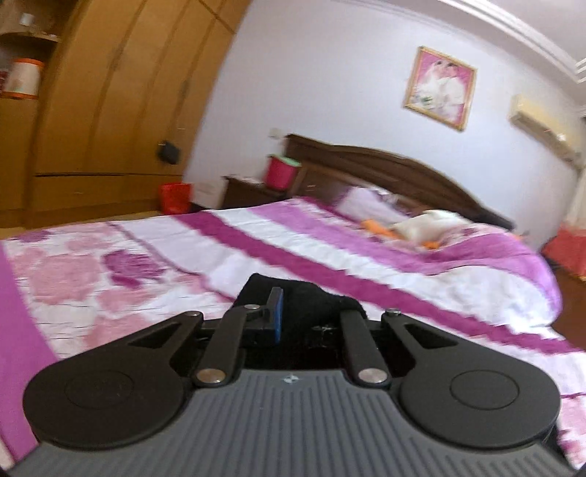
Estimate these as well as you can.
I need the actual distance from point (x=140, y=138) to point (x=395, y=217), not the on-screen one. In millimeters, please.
1966mm
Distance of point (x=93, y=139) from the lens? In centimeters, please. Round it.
134cm
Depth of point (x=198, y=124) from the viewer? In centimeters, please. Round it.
238cm
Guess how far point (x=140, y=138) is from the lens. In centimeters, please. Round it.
176cm
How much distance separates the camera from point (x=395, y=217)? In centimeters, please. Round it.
183cm
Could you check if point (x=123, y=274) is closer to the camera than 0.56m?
yes
